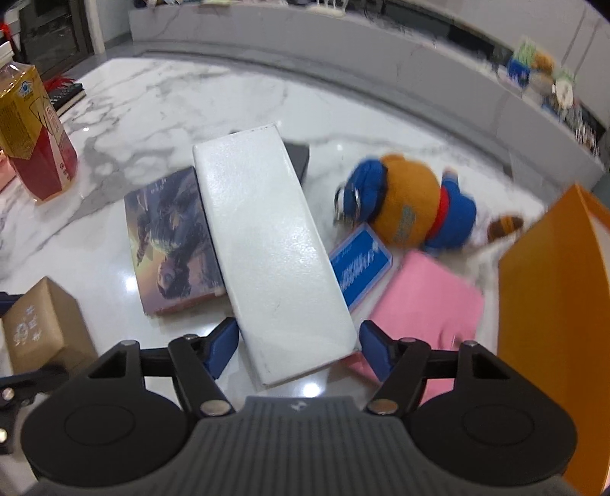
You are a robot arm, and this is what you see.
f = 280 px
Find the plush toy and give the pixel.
408,216
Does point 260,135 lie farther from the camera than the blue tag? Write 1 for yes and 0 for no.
0
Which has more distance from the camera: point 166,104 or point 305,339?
point 166,104
